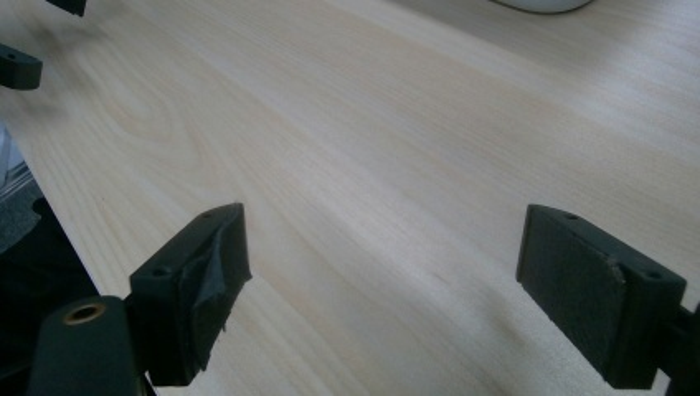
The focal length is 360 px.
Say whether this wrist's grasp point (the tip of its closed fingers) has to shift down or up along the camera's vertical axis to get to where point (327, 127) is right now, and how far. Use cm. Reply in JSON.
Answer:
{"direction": "up", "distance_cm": 4.0}

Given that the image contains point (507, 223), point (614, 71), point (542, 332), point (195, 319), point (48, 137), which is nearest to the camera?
point (195, 319)

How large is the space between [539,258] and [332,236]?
7.7 centimetres

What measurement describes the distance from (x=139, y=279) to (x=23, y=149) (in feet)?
0.688

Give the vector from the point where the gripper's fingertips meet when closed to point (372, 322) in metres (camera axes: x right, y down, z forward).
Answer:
(-0.001, 0.037, 0.012)

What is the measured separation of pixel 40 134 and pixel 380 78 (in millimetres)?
198

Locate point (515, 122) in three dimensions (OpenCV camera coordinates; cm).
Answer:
(7.3, -3.3, 15.6)

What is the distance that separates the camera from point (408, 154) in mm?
157

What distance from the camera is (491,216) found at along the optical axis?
0.136 metres

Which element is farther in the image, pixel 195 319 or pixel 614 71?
pixel 614 71

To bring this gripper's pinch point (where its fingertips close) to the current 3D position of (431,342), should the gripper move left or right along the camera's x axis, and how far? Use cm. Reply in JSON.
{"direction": "right", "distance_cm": 1.8}

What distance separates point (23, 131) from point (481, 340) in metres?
0.268

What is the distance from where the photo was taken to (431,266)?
131 mm

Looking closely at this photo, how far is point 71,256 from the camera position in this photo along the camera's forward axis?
0.256m

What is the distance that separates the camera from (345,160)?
161 millimetres

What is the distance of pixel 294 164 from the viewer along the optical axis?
16.5cm

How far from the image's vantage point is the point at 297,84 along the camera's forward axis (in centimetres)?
19.2

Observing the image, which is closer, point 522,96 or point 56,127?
point 522,96

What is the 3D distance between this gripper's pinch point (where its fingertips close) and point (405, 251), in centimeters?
2.9

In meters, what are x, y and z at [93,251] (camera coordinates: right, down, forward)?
(-0.114, 0.024, 0.159)

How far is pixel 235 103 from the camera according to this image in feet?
0.633

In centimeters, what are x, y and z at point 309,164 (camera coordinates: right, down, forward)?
(-1.8, -1.5, 16.3)

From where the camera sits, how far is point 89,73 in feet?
0.755

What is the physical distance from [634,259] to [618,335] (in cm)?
1.4

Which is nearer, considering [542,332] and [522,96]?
[542,332]

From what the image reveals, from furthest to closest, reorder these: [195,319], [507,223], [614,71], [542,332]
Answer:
[614,71], [507,223], [542,332], [195,319]

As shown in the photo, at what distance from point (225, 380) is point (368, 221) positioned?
76mm
